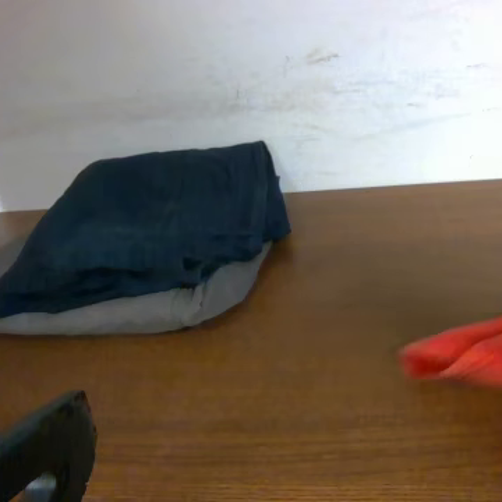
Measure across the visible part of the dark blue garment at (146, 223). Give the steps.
Real size ≈ 27.5 cm
Endpoints: (24, 247), (282, 197)
Size in pixels = √((282 − 24)² + (247 − 197)²) = 263 px
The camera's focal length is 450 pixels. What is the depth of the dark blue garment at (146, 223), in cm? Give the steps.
Depth = focal length × real size / size in pixels = 450 × 27.5 / 263 = 47.1 cm
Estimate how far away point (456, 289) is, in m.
0.403
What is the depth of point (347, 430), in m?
0.288
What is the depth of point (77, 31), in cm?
55.1
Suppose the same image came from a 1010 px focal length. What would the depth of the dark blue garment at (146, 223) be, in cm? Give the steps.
Depth = focal length × real size / size in pixels = 1010 × 27.5 / 263 = 105.6 cm
